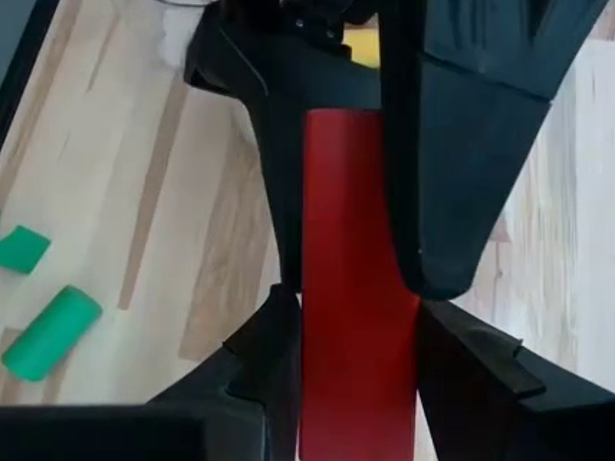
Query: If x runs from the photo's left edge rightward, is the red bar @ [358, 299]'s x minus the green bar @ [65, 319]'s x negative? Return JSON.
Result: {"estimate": "no"}
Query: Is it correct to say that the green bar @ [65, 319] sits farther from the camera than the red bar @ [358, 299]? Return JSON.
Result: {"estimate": "yes"}
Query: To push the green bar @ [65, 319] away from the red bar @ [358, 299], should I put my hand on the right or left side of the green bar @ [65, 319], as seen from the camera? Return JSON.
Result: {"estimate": "right"}
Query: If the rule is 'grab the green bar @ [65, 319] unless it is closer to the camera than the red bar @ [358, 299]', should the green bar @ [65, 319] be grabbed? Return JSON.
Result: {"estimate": "yes"}
